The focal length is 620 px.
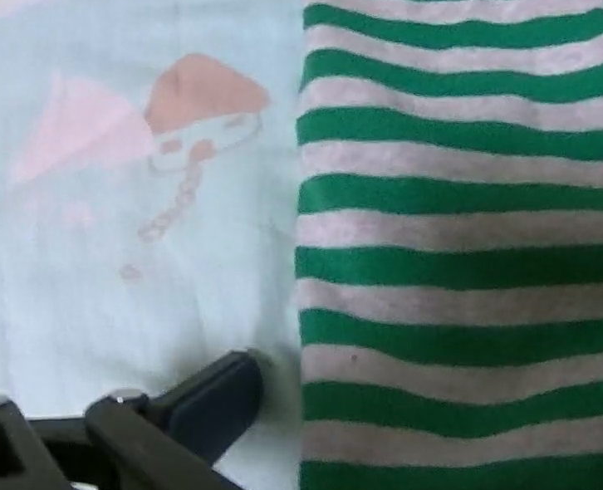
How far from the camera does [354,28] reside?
0.586 feet

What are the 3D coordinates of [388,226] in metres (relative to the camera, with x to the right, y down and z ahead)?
(0.022, -0.005, 0.153)

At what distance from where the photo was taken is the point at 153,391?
0.530 ft

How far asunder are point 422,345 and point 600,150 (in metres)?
0.07

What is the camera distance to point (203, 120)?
0.639 ft

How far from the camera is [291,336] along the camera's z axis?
16.0cm

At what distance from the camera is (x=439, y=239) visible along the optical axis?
14.9 cm

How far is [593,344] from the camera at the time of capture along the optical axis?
132 millimetres

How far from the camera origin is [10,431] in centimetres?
8.7

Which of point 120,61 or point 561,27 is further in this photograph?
point 120,61

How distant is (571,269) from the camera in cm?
14.0

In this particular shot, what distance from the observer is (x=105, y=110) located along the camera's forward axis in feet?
0.67

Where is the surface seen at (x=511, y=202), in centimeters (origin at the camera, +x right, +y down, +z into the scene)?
(5.3, -1.1, 14.9)

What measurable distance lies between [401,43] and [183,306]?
0.10 m

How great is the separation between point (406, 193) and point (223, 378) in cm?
6.5

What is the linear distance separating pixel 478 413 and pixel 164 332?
0.283ft

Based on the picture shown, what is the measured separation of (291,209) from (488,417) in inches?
3.12

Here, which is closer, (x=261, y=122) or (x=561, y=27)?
(x=561, y=27)

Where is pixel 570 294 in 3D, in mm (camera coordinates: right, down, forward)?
(64, 12, 138)

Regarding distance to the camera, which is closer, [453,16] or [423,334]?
[423,334]

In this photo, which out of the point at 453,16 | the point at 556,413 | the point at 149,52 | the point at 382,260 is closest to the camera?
the point at 556,413

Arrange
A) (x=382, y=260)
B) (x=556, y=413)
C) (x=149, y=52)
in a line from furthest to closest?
(x=149, y=52)
(x=382, y=260)
(x=556, y=413)

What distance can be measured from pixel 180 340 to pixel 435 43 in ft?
0.37
